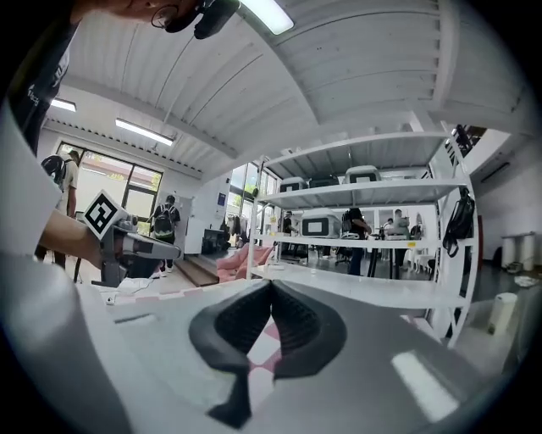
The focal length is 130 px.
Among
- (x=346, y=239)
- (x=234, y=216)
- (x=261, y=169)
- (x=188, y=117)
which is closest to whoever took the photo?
(x=346, y=239)

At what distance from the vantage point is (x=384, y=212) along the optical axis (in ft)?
17.437

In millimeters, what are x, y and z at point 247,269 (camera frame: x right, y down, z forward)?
(-263, 568, 1318)

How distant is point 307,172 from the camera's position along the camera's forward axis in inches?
62.14

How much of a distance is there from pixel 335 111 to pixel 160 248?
2457 millimetres

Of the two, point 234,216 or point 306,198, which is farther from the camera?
point 234,216

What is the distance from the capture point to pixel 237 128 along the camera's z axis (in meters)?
2.097

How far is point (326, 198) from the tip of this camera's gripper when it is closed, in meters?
1.290

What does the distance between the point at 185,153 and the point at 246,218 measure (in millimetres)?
3466

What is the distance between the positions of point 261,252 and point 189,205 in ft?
9.173

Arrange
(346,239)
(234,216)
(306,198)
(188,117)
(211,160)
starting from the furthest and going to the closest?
(234,216) > (211,160) > (188,117) > (306,198) > (346,239)

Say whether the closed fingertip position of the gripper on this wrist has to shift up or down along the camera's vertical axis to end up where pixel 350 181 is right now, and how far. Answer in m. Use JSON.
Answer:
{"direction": "up", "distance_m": 0.367}

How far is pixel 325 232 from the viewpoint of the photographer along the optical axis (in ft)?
3.143

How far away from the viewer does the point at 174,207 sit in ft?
7.415

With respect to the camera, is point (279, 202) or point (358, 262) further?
point (358, 262)

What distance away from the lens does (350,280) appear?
40.95 inches

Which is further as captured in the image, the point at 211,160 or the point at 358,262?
the point at 211,160

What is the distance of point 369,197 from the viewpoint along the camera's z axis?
1.034 metres

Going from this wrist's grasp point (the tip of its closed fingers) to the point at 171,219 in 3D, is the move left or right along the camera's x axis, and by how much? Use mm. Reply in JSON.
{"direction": "left", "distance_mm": 1988}

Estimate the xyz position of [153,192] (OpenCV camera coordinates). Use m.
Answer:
(-3.593, -0.733, 3.029)

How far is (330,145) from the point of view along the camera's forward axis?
40.48 inches

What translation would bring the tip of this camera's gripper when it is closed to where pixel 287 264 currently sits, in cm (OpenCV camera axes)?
(21.7, 58.2, 154.7)

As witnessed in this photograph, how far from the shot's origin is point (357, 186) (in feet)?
2.765

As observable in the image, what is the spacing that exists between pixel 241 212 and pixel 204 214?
1755 mm

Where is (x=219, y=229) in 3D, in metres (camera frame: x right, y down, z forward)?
(-1.953, 0.463, 4.571)

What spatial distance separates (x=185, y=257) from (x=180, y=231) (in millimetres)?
730

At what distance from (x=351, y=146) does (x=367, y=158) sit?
0.916 feet
